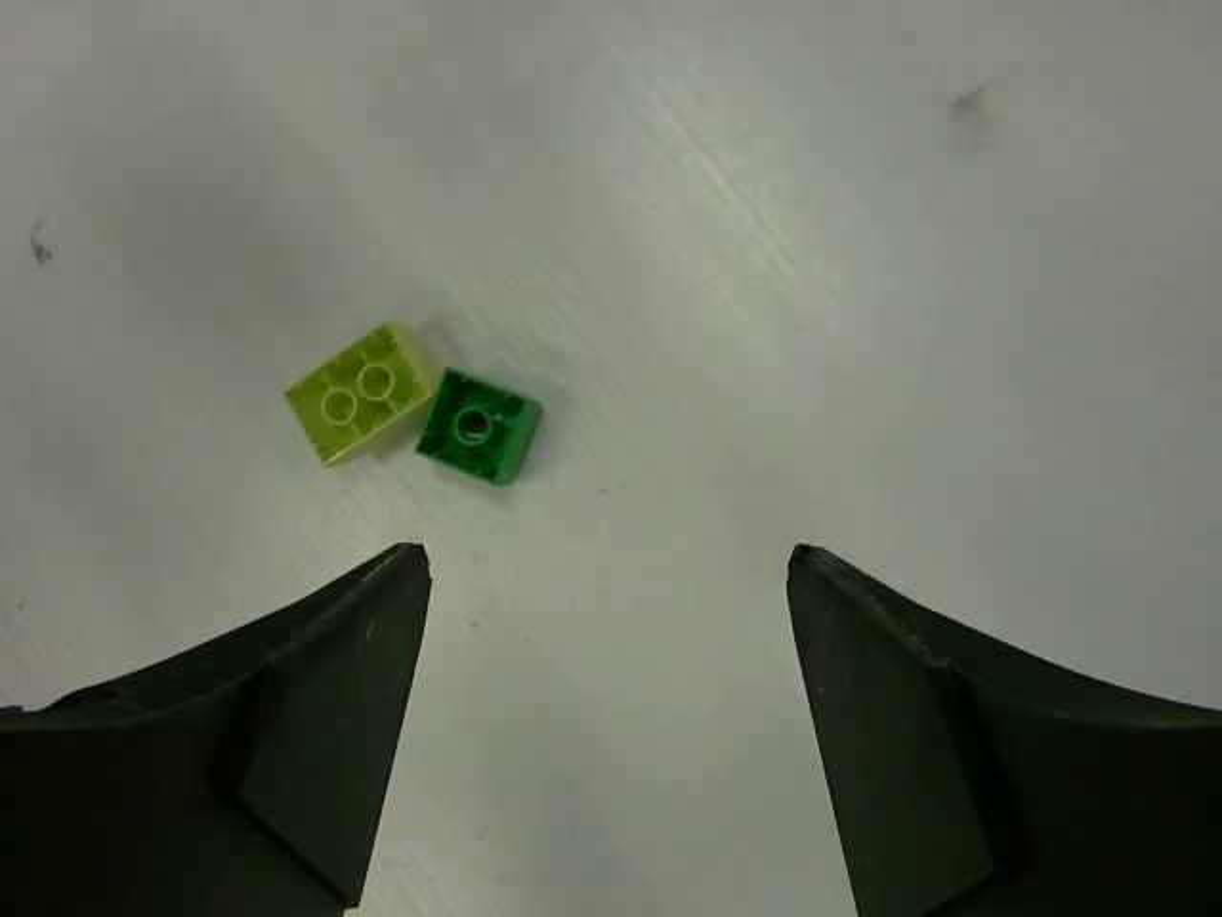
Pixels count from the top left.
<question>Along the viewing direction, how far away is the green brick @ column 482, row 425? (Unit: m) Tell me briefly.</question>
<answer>I'd say 0.265 m.</answer>
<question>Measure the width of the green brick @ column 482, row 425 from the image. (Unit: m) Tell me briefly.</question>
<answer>Probably around 0.036 m.</answer>
